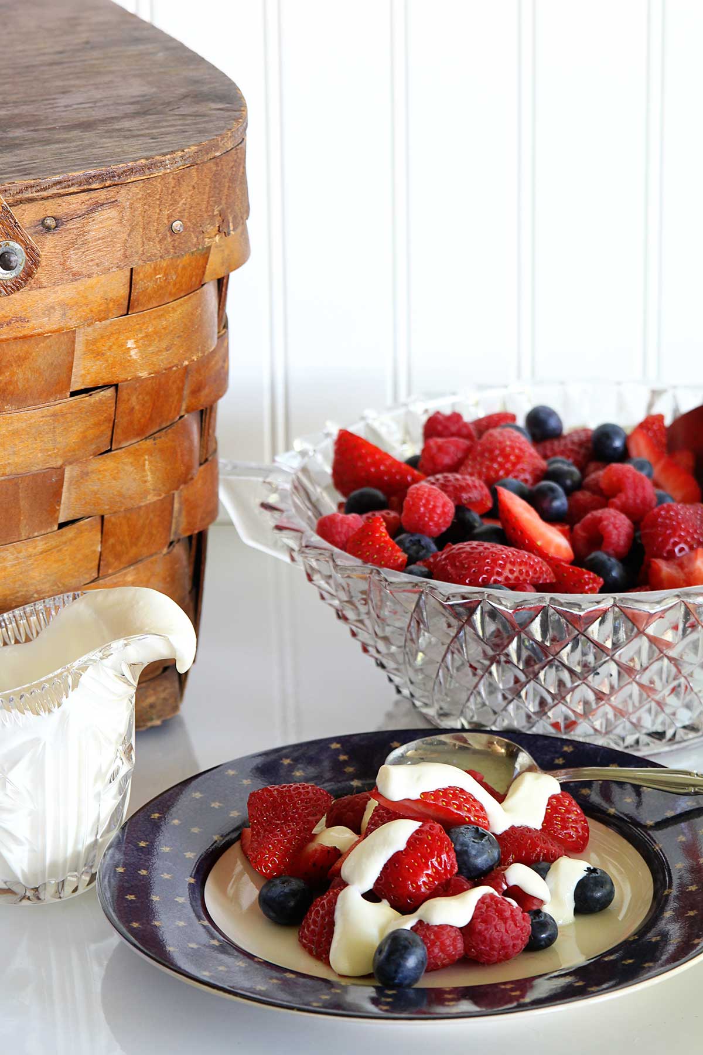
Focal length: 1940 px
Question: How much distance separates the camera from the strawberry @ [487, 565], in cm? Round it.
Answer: 64 centimeters

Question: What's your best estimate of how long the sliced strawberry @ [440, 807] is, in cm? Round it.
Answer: 3 centimeters

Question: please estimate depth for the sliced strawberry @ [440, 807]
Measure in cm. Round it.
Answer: 56 centimeters

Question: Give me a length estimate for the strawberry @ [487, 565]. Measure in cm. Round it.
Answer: 4 centimeters

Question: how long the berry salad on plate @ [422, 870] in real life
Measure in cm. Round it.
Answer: 10 centimeters

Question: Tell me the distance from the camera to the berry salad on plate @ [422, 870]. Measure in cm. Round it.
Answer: 54 centimeters

